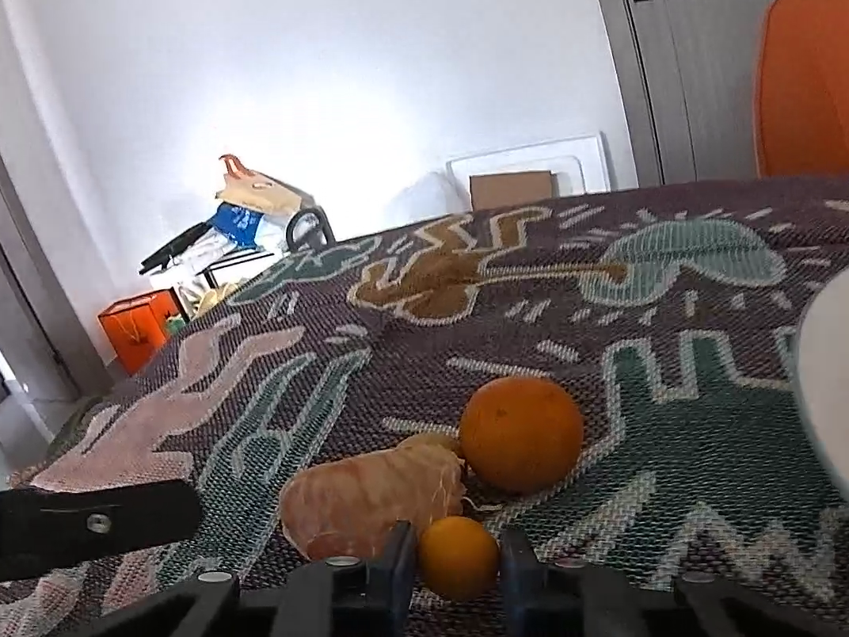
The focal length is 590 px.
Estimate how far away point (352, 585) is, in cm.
9.5
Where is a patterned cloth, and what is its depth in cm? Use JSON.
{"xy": [645, 505], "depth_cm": 18.4}
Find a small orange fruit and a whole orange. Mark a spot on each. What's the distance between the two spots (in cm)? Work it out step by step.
Small orange fruit: pixel (458, 557), depth ~ 12.5 cm
Whole orange: pixel (522, 434), depth ~ 19.2 cm
Offset across the image ~ 3.0 cm
Depth offset = 19.2 - 12.5 = 6.7 cm
Straight-line distance = sqrt(offset across the image**2 + depth offset**2) = sqrt(3.0**2 + 6.7**2) = 7.3 cm
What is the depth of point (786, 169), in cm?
51.4
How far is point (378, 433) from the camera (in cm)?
25.9
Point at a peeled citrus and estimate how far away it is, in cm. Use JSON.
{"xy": [367, 509], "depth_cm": 19.1}
